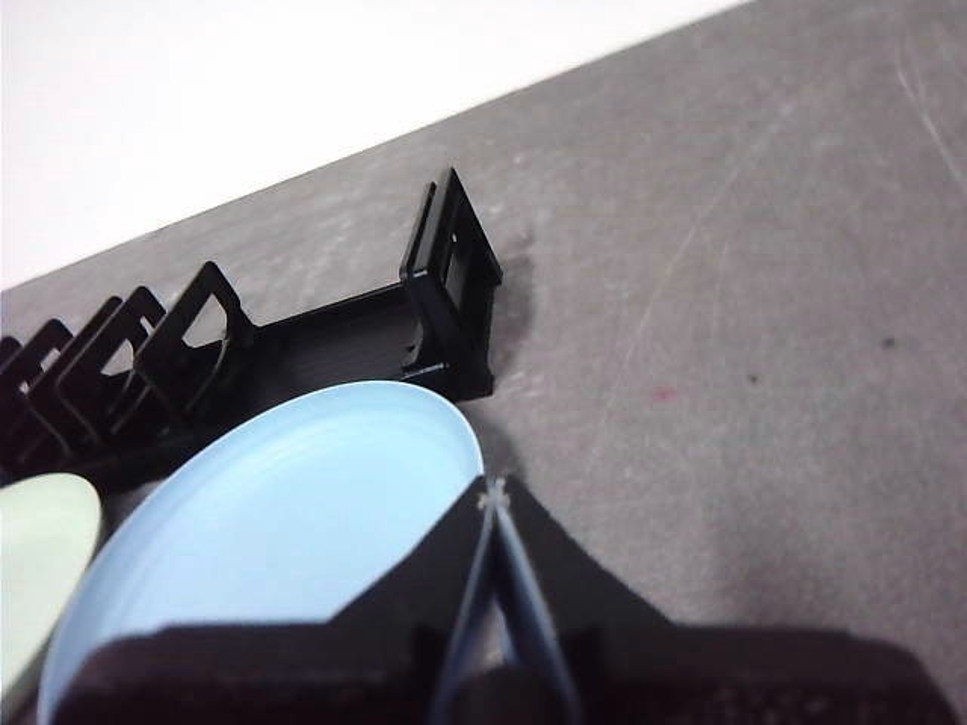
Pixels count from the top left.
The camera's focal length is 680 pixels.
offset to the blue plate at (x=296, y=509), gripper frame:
4 inches to the left, then 4 inches down, then 6 inches forward
